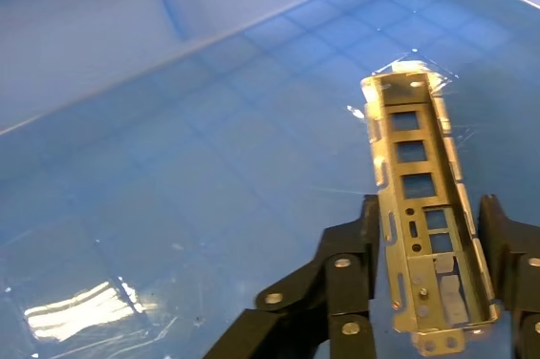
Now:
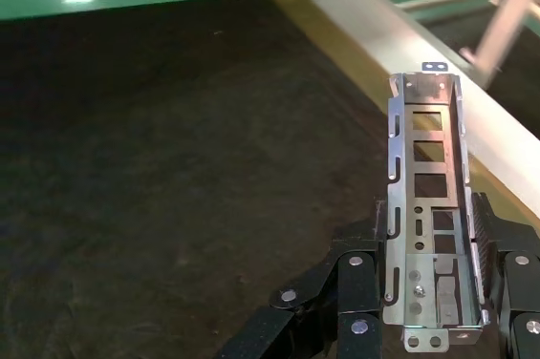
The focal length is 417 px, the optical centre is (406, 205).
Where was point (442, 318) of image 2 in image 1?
moved
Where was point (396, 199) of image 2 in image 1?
moved
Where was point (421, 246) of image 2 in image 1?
moved
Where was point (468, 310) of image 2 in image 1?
moved
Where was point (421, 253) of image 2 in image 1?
moved
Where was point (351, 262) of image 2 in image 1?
on the gripper
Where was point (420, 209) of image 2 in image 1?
moved
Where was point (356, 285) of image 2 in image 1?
on the gripper
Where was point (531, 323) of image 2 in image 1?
on the gripper
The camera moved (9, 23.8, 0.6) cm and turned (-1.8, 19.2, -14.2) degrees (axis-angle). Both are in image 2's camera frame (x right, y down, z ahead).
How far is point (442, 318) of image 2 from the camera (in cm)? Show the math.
Match in image 1: it moved, so can't triangulate
Estimated depth: about 14.0 cm
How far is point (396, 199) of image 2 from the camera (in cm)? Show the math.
Match in image 1: it moved, so can't triangulate
Estimated depth: about 16.4 cm
